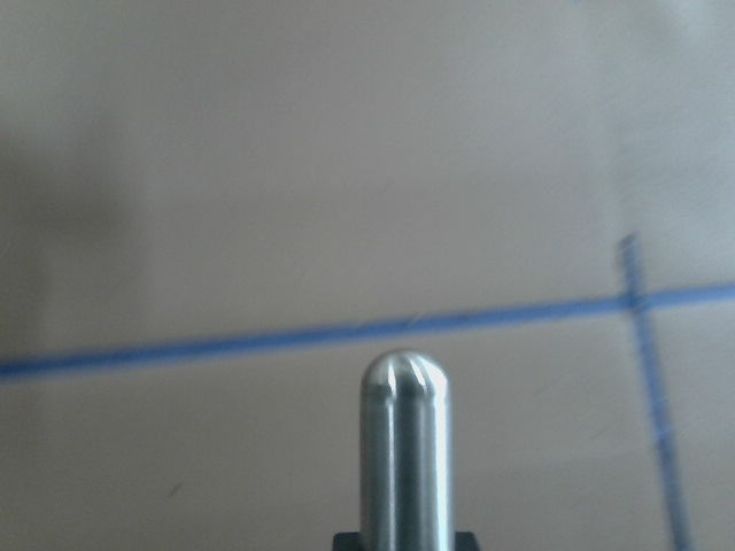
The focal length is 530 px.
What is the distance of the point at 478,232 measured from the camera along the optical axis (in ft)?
0.898

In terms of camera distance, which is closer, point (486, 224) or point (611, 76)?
point (486, 224)

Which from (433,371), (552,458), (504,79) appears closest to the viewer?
(433,371)

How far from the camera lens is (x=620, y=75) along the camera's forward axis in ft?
0.975

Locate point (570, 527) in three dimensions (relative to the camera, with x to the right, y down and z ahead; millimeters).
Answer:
(96, 118, 253)

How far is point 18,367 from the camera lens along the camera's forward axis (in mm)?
240

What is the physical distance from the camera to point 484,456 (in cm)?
25.4

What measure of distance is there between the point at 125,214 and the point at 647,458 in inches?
11.06

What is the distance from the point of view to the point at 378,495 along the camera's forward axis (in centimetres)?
12.1

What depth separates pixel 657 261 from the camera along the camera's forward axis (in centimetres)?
28.2

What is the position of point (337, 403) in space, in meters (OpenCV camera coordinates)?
(-0.015, 0.059, 0.252)

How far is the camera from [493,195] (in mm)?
278

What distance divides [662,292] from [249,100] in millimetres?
235

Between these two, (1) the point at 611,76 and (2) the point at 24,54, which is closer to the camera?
(2) the point at 24,54

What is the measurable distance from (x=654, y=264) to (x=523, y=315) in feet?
0.256

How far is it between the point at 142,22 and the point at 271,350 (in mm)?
180

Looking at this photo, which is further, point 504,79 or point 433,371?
point 504,79

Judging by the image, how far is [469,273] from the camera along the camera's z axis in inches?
10.61

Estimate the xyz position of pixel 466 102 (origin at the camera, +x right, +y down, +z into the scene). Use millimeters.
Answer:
(53, -94, 284)

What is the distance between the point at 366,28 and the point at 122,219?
0.526ft

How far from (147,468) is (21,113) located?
0.181m

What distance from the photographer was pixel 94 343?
0.804 ft

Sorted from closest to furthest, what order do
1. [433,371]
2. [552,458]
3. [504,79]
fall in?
1. [433,371]
2. [552,458]
3. [504,79]
